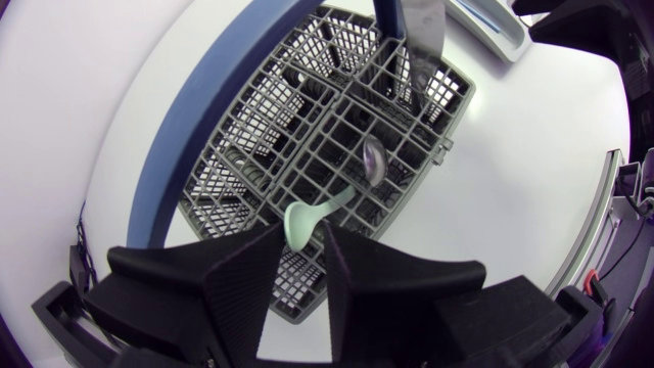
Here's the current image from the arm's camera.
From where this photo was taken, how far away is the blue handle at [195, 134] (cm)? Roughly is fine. 6 centimetres
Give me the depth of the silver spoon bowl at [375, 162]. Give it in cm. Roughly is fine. 12 centimetres
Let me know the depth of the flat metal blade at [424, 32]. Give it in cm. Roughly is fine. 8 centimetres
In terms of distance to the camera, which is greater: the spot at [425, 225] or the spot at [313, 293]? the spot at [425, 225]
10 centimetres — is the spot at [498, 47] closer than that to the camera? nope
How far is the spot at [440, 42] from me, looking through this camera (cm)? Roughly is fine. 9 centimetres
